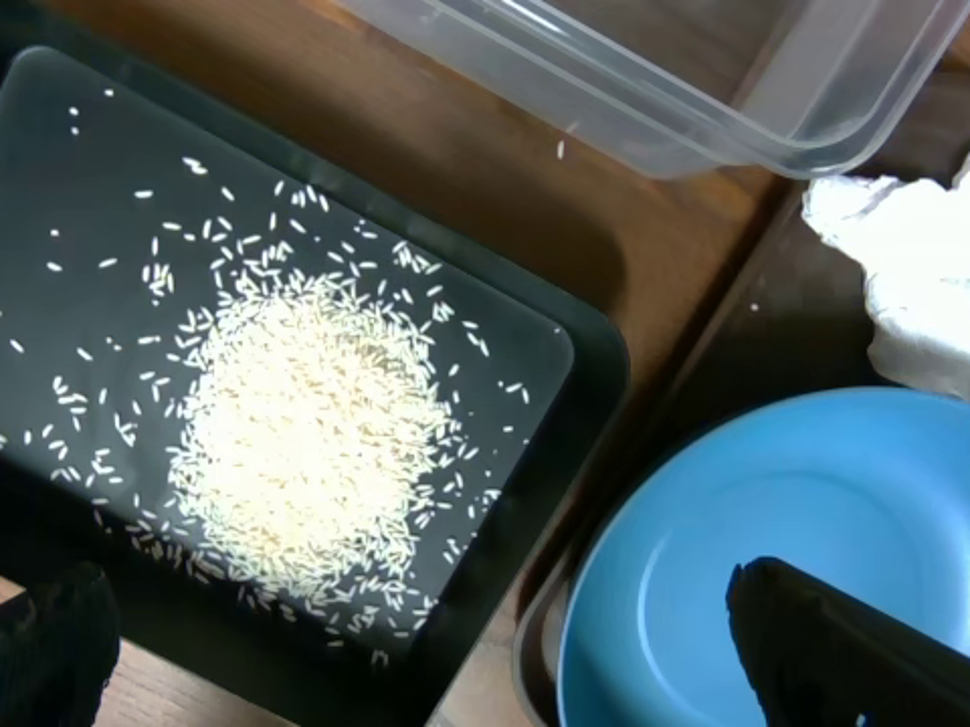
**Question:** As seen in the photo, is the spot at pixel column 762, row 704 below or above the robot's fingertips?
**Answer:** below

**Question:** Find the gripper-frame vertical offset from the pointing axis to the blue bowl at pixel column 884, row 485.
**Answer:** 3.3 inches down

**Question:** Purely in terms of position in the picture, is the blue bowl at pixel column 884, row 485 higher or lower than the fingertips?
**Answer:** higher

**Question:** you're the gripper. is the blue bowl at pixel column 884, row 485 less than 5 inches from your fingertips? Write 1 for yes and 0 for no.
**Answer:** 0

